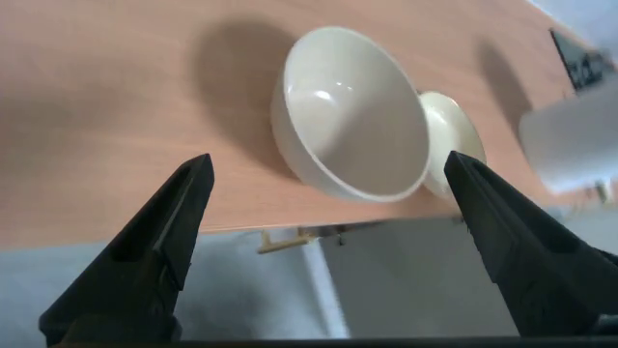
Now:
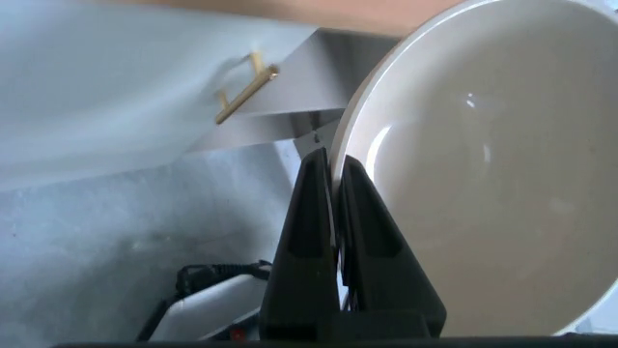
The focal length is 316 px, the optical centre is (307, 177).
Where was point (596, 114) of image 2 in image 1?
out of view
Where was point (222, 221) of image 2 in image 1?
[241, 309]
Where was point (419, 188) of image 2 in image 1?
out of view
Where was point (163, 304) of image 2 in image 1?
out of view
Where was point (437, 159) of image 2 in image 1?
out of view
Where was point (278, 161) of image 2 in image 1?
[301, 253]
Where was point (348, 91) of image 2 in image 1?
hidden
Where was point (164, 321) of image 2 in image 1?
out of view
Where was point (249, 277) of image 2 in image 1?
out of view
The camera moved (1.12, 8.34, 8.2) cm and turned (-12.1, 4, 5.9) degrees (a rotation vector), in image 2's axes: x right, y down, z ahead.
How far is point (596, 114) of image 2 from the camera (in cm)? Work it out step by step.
Same point in image 1: out of view, so can't triangulate
Estimated depth ≈ 13.9 cm
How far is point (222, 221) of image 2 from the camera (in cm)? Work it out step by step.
Same point in image 1: (241, 309)
Lens distortion: small
With the camera's turn undone = (241, 309) rotated by (12.1, -4, -5.9) degrees = (233, 244)
Parallax in y = 244 − 221 = 23 px
Pixels from centre = 244 − 177 = 67 px
Depth = (focal length × move down − pixels from centre × move ahead) / parallax = (316 × 8.34 − 67 × 8.2) / 23 = (2635.44 − 549.4) / 23 = 2086.04 / 23 = 90.7 cm
